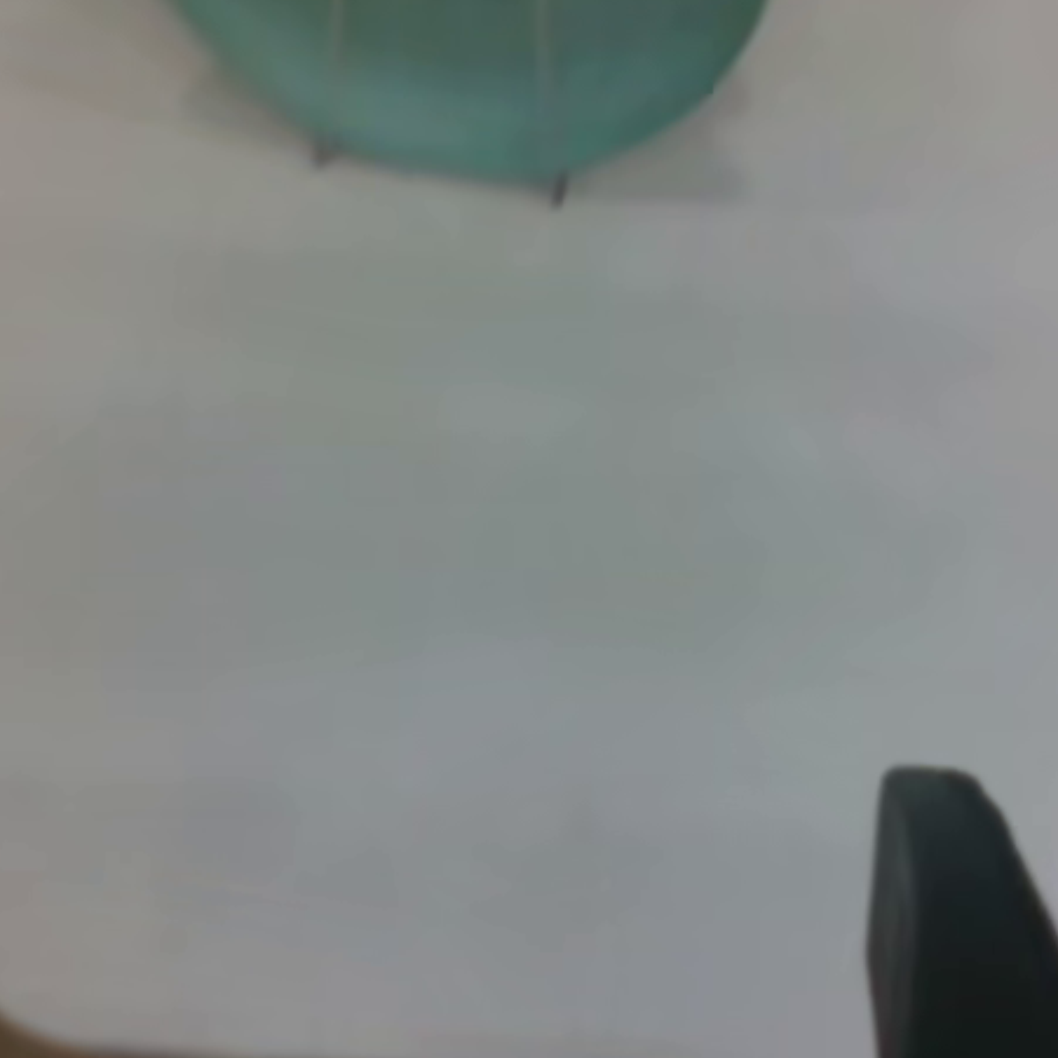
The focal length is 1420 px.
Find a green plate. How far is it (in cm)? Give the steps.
Location: (529, 62)
Edge pixels: (226, 62), (733, 62)
Apparent size = 733 - 226 = 507 px
Real size ≈ 18.0 cm
Depth = focal length * real size / apparent size = 1420 * 18.0 / 507 = 50.4 cm
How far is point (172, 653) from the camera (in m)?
0.430
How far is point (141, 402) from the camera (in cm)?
46.5
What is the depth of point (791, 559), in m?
0.457
